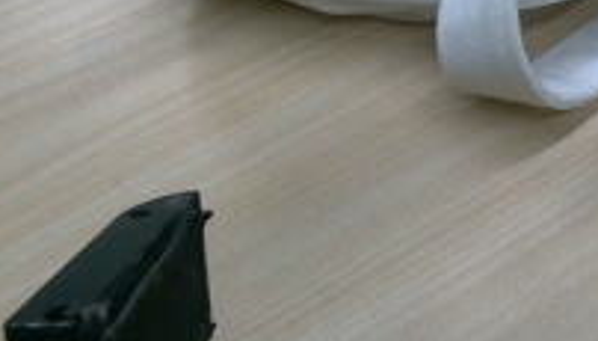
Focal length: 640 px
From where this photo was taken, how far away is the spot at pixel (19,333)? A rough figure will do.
7 centimetres

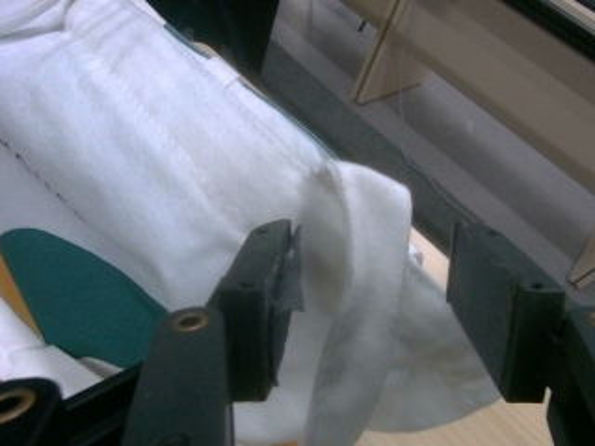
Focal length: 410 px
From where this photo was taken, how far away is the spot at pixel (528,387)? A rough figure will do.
7 centimetres

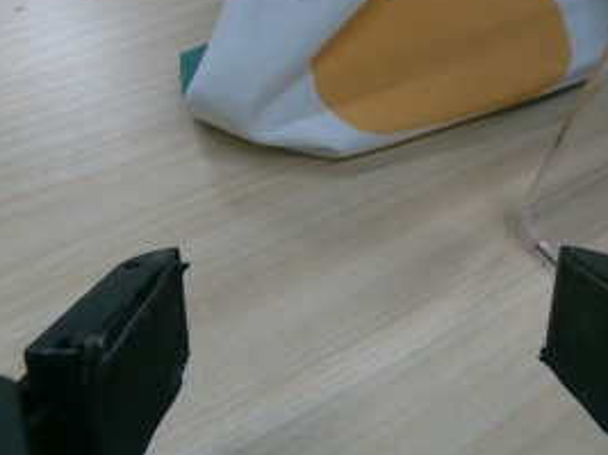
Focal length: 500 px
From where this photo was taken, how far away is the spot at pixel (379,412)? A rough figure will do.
14 centimetres

